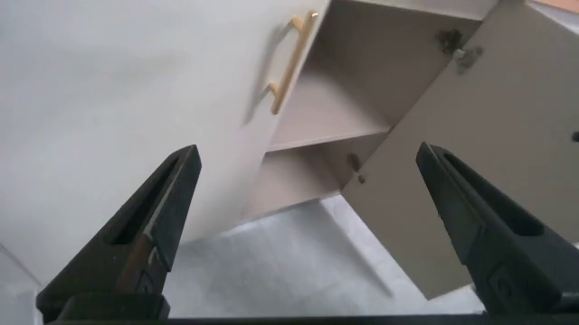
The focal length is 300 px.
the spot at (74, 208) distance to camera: 40.7 cm
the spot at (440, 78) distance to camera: 60.9 cm
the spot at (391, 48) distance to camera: 69.4 cm
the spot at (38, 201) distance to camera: 36.1 cm
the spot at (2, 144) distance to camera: 27.7 cm
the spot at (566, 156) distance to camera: 48.6 cm
